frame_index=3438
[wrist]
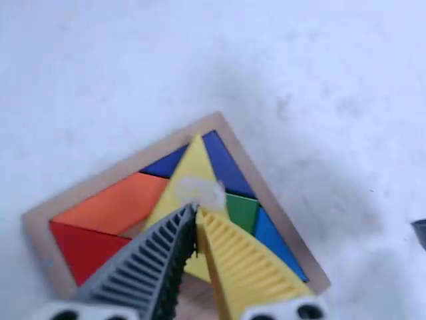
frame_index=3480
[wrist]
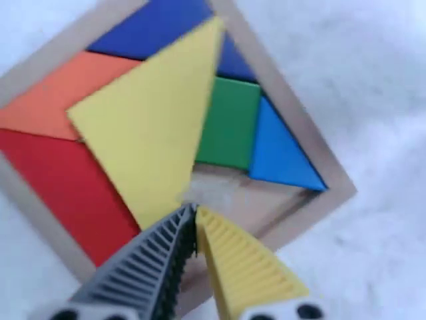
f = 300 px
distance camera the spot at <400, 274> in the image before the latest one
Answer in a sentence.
In camera coordinates, the spot at <400, 274> in the image before the latest one has a depth of 17.9 centimeters.
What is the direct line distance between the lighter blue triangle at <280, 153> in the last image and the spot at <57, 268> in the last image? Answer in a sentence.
As the crow flies, the lighter blue triangle at <280, 153> in the last image to the spot at <57, 268> in the last image is 11.0 centimeters.
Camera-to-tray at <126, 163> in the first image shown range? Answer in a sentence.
The estimated depth of the tray at <126, 163> in the first image shown from the camera is 16.7 centimeters.
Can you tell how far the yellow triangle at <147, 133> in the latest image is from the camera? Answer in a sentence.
In camera coordinates, the yellow triangle at <147, 133> in the latest image has a depth of 12.0 centimeters.
